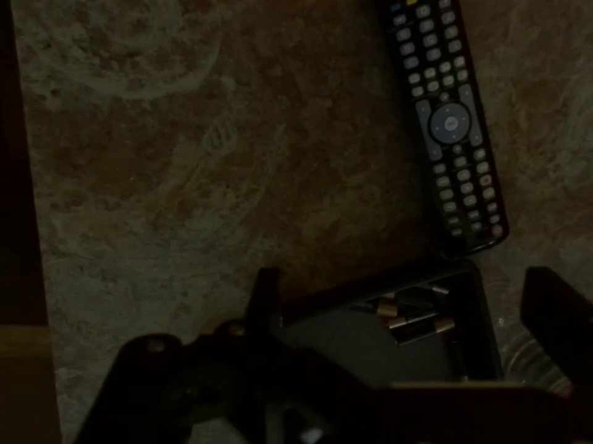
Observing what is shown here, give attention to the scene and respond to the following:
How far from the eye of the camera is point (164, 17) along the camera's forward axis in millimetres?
283

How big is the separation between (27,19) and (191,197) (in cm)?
14.1

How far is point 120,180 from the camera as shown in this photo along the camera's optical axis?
1.035ft

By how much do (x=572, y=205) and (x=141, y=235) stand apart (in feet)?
1.051

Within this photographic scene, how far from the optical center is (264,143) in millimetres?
310

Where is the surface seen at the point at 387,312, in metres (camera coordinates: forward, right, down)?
(0.337, 0.068, 0.069)

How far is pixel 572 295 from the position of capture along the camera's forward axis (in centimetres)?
13.0

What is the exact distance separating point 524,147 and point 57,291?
1.165 feet

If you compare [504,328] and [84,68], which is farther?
[504,328]

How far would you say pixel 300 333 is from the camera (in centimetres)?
35.5

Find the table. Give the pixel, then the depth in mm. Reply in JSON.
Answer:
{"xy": [186, 216], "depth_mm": 326}

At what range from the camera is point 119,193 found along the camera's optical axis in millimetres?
318

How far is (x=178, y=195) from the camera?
320mm

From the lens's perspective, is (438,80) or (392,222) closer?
(438,80)

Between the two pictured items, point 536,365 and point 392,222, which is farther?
point 536,365

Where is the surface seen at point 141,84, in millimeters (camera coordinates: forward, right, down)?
(295, -99, -88)

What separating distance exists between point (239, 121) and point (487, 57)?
17.1 cm

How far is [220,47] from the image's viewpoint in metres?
0.289
